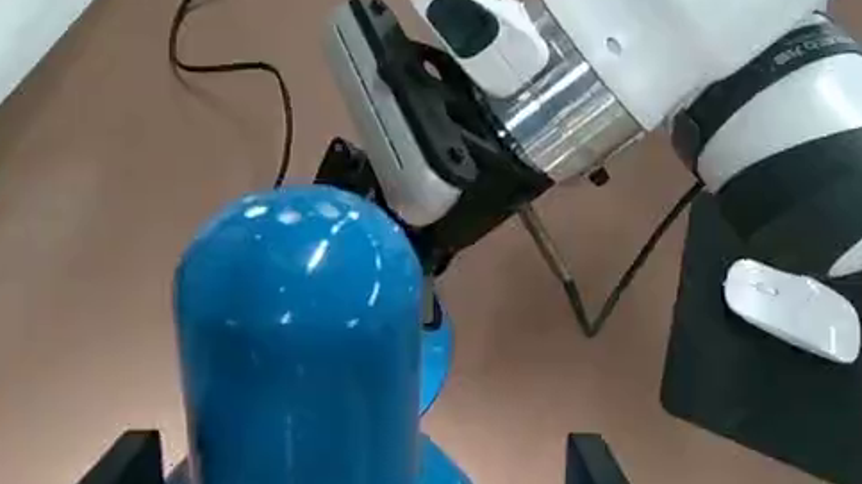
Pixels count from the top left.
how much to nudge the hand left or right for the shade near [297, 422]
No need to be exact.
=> Left by 0.01m
